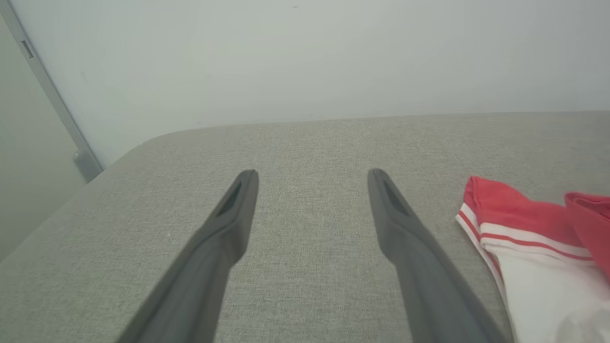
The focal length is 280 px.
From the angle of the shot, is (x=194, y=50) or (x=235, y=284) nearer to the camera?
(x=235, y=284)

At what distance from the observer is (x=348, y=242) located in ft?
0.767

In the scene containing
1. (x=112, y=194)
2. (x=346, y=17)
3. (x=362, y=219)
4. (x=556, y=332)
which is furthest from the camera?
(x=346, y=17)

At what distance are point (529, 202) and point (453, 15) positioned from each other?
0.423 meters

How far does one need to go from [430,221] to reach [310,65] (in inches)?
17.03

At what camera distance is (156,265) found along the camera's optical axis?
0.807 ft

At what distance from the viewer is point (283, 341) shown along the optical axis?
7.22 inches

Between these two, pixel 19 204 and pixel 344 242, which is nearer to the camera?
pixel 344 242

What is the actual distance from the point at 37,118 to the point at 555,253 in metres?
0.957

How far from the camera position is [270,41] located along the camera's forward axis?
55.1cm

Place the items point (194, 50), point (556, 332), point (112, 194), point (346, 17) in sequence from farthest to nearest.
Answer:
point (194, 50) → point (346, 17) → point (112, 194) → point (556, 332)

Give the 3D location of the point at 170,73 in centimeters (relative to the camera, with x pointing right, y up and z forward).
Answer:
(-29.9, 21.9, 62.5)

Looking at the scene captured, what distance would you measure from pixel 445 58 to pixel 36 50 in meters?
0.908

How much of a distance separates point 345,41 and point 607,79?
54.5 cm

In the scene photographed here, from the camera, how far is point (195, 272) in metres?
0.071

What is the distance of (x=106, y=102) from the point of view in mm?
697

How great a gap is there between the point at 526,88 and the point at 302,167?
0.528 metres

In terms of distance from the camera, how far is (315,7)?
0.503m

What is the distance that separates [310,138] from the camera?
39.8 centimetres

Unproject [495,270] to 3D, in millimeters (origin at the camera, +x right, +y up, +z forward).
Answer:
(135, -70, 189)

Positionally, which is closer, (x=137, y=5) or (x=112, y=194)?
(x=112, y=194)

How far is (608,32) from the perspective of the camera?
44.5 centimetres

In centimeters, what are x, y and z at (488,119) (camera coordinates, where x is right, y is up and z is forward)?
(27.0, 7.6, 38.4)
